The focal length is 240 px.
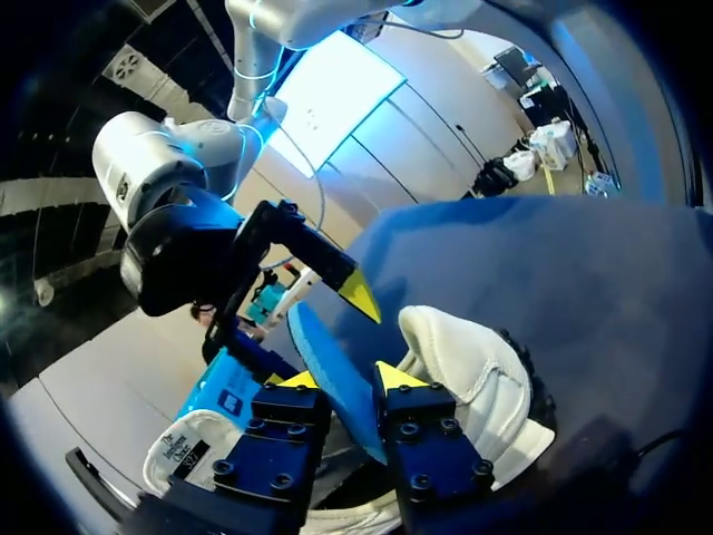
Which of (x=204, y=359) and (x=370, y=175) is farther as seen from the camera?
(x=370, y=175)

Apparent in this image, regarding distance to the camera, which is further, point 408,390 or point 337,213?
point 337,213

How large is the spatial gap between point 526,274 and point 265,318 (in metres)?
1.89

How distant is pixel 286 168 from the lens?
6.232ft

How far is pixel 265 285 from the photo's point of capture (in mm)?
1867

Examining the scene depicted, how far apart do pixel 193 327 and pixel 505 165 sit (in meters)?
3.55

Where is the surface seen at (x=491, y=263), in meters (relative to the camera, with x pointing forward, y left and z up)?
(0.250, -0.166, 0.011)

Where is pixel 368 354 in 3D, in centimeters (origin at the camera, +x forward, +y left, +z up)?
(31.9, -2.0, -11.6)

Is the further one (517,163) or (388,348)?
(517,163)

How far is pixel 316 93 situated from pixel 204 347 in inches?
83.80

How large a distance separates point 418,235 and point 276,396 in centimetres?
46.1

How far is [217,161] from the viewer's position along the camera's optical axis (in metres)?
0.23

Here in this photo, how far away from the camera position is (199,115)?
3259 millimetres

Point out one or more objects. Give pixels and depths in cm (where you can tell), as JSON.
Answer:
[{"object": "shoe", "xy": [468, 361], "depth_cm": 8.2}, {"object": "blue-backed insole", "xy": [335, 357]}]

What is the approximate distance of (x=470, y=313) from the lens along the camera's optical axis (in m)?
0.23

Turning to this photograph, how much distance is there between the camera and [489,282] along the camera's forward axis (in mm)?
234

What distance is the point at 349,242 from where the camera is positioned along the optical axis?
2212 mm

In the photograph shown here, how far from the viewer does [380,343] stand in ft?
1.04
